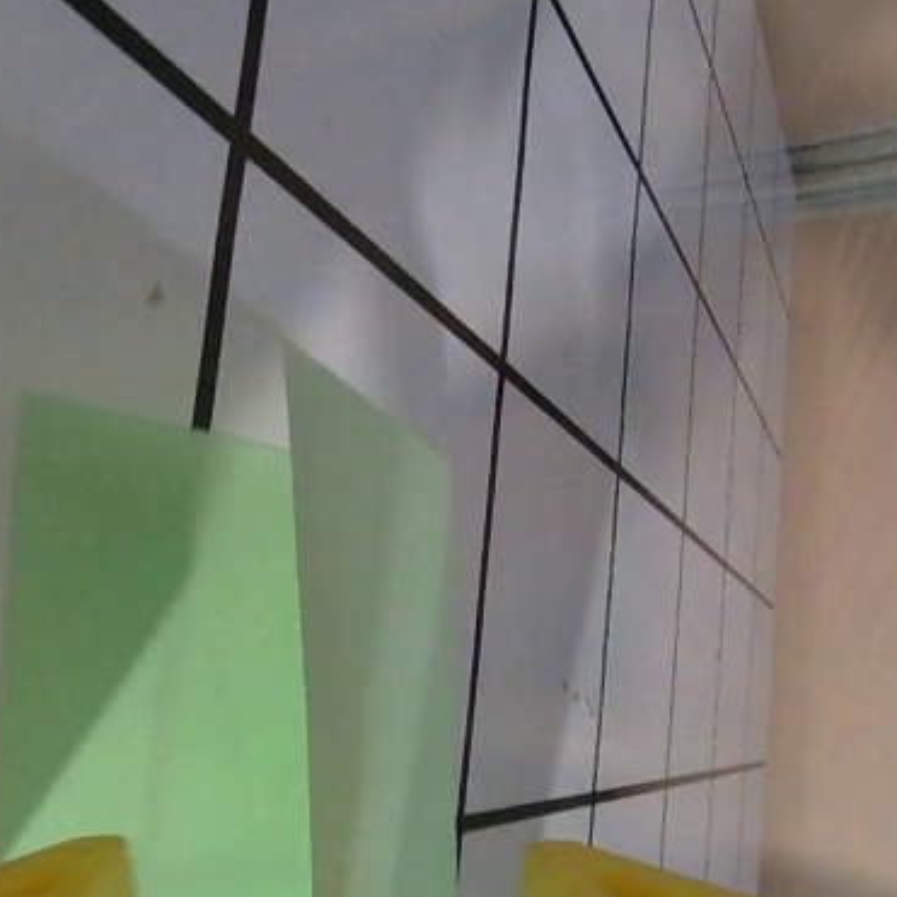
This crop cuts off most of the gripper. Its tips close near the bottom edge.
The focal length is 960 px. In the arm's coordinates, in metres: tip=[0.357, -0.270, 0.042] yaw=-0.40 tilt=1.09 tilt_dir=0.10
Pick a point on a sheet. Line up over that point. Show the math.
Sheet: at (168, 750)
Spot straight below the gripper: (85, 832)
Gap right in the image: about 0.014 m
Gap up in the image: about 0.007 m
Image right, in the arm's axes = (cos(yaw), sin(yaw)) = (cos(-0.40), sin(-0.40)) = (0.921, -0.389)
Image up, in the arm's axes = (-sin(yaw), cos(yaw)) = (0.389, 0.921)
Move = gap right * image right + gap up * image up = 0.014 * (0.921, -0.389) + 0.007 * (0.389, 0.921) = (0.016, 0.001) m
Goal = tip + move = (0.357, -0.270) + (0.016, 0.001) = (0.373, -0.269) m
Length of the move = sqrt(0.016^2 + 0.001^2) = 0.016 m
Already lined up (within 0.02 m)? 0.016 < 0.02, so yes
